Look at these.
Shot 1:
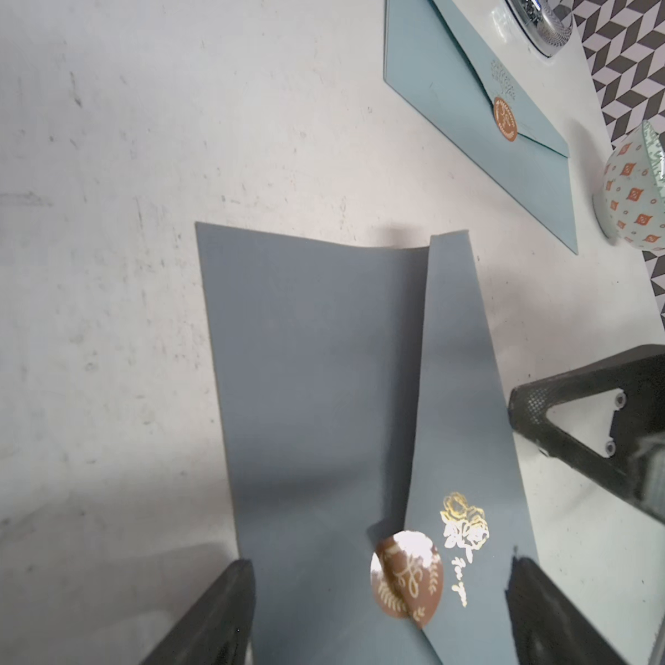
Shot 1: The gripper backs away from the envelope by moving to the left.
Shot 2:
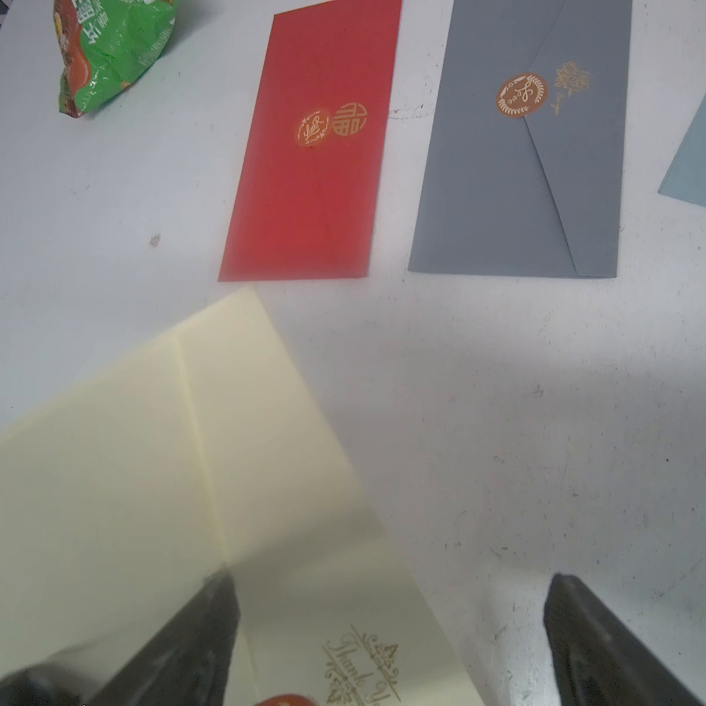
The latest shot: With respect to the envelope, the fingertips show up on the left side of the frame.
